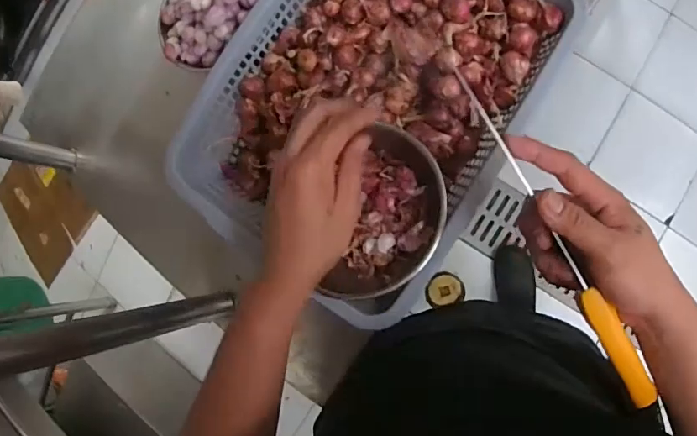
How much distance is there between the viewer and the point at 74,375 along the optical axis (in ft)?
4.01

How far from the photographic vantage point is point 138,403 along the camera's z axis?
1.42 m

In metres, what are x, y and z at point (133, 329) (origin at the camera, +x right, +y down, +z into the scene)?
(-0.211, 0.107, 0.460)

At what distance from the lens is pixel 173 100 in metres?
0.67

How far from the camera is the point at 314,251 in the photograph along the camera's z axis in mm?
390

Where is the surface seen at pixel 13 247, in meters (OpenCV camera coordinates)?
(-1.327, 0.128, 1.708)

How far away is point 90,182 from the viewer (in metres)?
0.72

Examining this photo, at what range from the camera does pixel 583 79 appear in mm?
1331

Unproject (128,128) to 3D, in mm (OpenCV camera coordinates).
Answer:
(-324, -123, 693)

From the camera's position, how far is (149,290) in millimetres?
1660

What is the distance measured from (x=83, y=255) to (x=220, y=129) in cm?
135.0

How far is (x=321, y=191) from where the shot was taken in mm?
380

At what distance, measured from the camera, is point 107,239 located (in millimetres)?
1645
